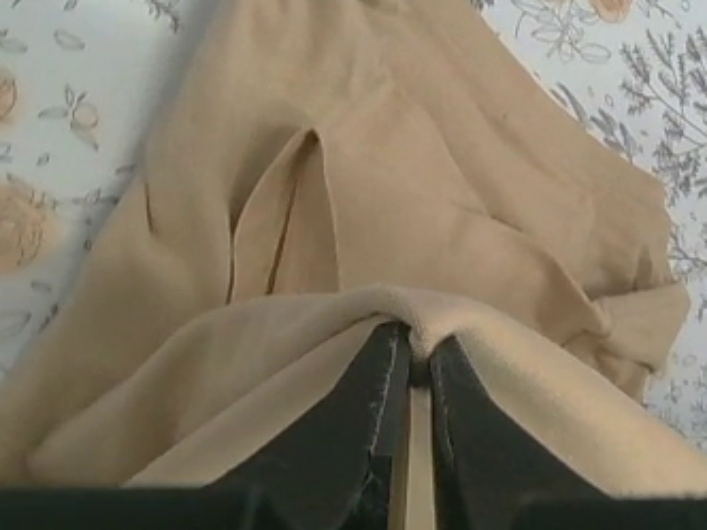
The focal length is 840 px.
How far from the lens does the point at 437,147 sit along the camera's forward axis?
328 mm

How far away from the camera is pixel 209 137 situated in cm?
27.1

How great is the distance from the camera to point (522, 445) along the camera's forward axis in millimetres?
90

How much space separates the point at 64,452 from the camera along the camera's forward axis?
0.842 feet

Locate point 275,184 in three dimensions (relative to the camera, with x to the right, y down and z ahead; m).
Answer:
(-0.026, -0.028, 0.287)

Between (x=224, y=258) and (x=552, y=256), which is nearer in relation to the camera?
(x=224, y=258)

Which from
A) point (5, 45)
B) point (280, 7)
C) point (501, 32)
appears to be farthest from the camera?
point (501, 32)

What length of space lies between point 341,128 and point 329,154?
0.011 m

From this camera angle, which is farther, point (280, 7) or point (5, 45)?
point (280, 7)

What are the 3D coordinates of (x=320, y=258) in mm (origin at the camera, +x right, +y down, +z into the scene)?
(-11, -2, 296)

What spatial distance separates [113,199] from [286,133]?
60 millimetres

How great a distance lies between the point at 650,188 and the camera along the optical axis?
0.396 m

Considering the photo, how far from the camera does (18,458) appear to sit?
261 millimetres

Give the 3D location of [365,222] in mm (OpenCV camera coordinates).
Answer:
(5, -16, 310)

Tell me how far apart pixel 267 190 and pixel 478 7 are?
0.129m

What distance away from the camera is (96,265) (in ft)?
0.865

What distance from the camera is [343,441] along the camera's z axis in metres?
0.093

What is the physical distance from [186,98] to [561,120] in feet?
0.584

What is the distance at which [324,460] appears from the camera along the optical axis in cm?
8.8

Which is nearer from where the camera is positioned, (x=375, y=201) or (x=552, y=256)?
(x=375, y=201)

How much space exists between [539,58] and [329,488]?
1.034 ft

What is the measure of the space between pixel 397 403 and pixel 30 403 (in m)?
0.181

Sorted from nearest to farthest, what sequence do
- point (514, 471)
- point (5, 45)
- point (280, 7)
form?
1. point (514, 471)
2. point (5, 45)
3. point (280, 7)
